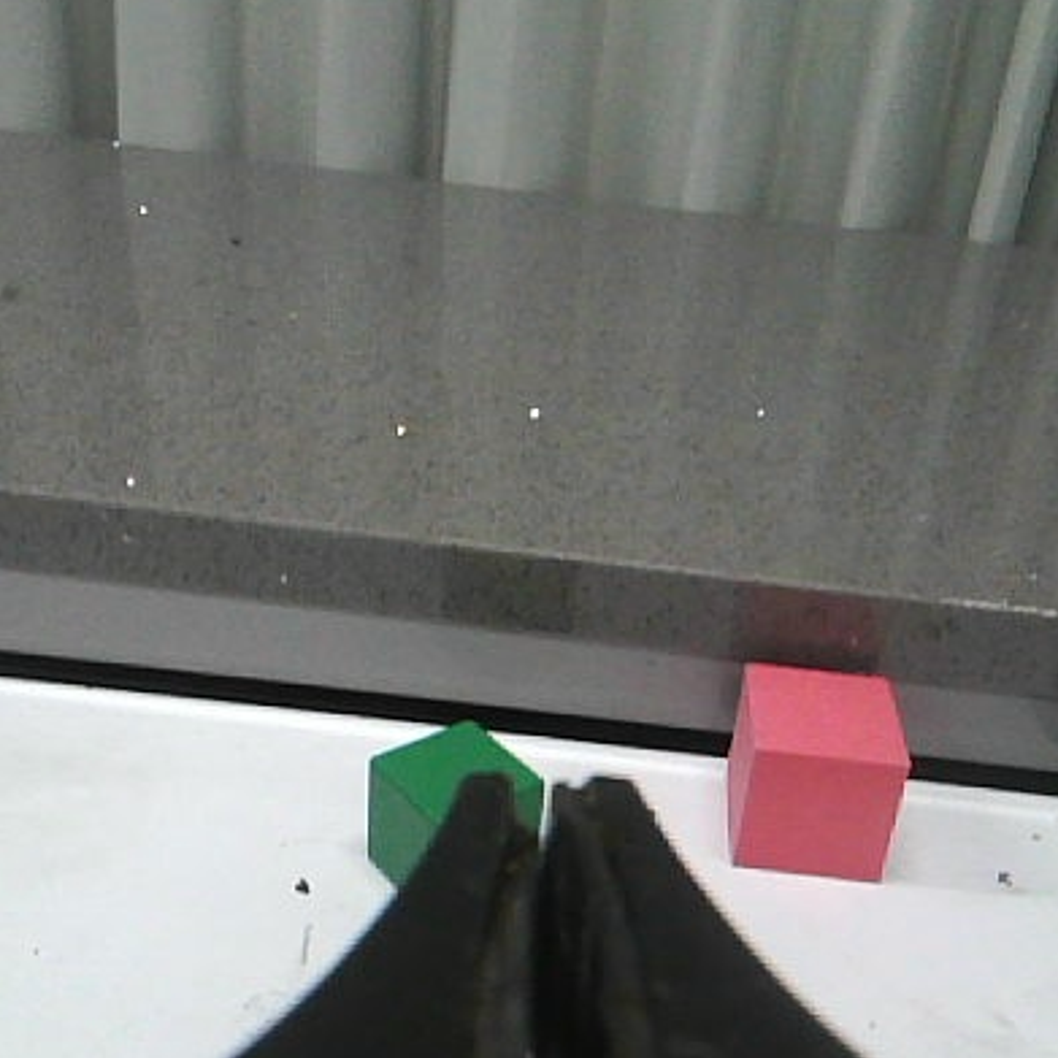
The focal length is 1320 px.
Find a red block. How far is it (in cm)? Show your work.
Pixel: (821, 753)
Edge pixels: (805, 873), (829, 671)
Size in the image = sqrt((829 - 805)^2 + (873 - 671)^2) = 203 px
Physical size: about 8.2 cm
Distance = focal length * physical size / size in the image = 1320 * 8.2 / 203 = 53.3 cm
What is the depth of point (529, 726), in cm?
60.3
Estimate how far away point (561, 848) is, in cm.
11.4
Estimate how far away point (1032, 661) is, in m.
0.558
